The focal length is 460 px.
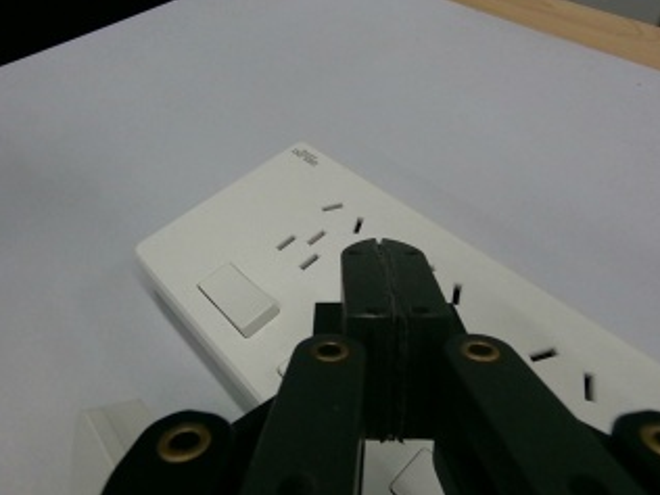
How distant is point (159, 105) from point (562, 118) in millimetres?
229

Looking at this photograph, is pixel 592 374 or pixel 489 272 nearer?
pixel 592 374

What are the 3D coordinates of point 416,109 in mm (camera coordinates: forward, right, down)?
(249, 48, -76)

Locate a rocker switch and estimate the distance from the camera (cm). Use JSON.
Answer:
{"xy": [237, 301], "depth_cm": 14.8}

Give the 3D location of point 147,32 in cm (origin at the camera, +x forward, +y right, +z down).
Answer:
(34.3, -13.7, -16.2)

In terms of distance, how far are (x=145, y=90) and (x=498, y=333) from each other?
0.261 m

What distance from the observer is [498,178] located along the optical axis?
208 mm

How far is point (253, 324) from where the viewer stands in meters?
0.141

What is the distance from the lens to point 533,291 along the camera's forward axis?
0.140 metres

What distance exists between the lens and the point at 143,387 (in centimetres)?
16.0

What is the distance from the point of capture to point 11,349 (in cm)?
17.5

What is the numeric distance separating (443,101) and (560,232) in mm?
106

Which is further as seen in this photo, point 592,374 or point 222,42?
point 222,42

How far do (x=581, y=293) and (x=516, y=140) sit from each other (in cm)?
9.1

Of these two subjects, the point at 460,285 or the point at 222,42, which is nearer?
the point at 460,285

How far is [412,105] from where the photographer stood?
251 mm

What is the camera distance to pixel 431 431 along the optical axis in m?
0.073

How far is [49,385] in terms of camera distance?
16.4 cm
